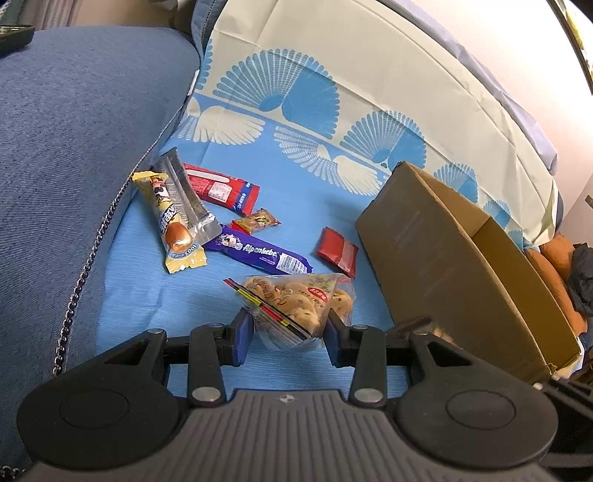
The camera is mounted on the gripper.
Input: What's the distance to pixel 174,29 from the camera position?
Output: Depth: 39.3 cm.
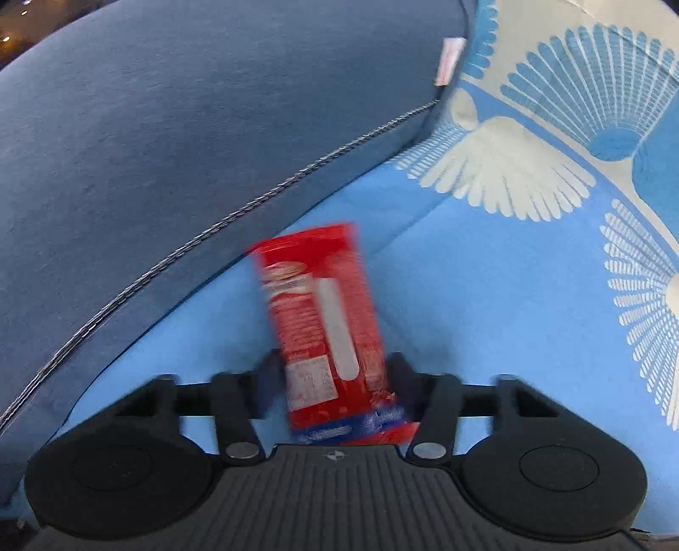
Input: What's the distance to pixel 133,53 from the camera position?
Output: Depth: 8.8 cm.
